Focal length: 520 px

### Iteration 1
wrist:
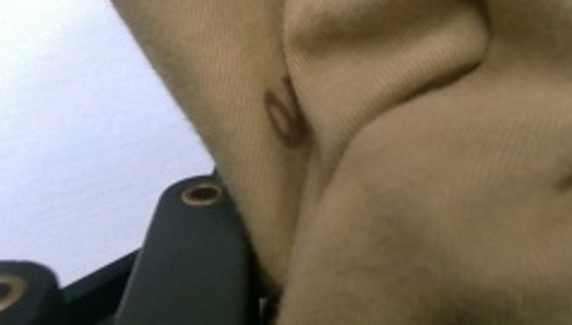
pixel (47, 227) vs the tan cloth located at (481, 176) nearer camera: The tan cloth located at (481, 176)
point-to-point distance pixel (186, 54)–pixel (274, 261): 3.2 centimeters

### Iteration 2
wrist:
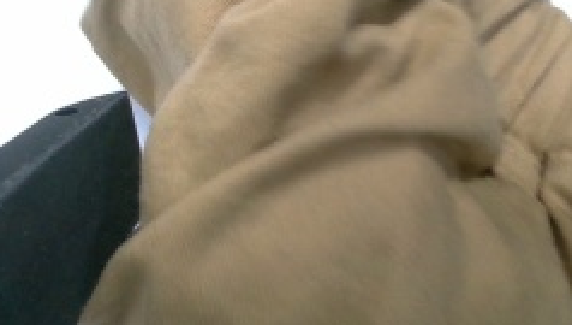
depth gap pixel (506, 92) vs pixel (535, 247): 3.8 centimeters

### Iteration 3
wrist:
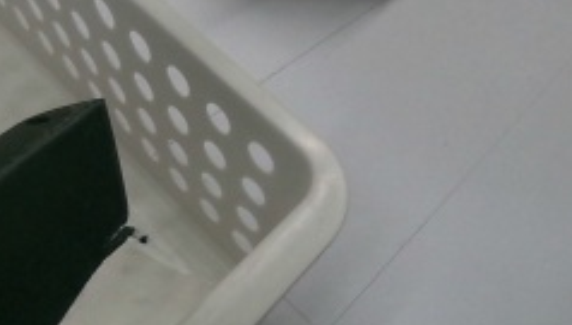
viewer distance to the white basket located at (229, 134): 13.2 centimeters
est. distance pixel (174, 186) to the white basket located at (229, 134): 5.7 centimeters
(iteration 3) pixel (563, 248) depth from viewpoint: 20.3 centimeters
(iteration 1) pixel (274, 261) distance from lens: 7.5 centimeters
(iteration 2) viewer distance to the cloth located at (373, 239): 6.4 centimeters
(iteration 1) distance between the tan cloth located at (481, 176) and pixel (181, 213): 4.8 centimeters
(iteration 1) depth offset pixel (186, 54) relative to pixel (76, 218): -11.7 centimeters
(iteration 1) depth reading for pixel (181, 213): 8.4 centimeters
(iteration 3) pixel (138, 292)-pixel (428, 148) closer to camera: Pixel (138, 292)
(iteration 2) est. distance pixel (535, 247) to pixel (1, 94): 15.7 centimeters
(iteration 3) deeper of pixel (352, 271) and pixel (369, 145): Pixel (369, 145)
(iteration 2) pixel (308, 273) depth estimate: 6.5 centimeters
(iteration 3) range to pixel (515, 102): 24.3 centimeters
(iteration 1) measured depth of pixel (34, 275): 7.1 centimeters
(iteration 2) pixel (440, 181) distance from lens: 6.6 centimeters
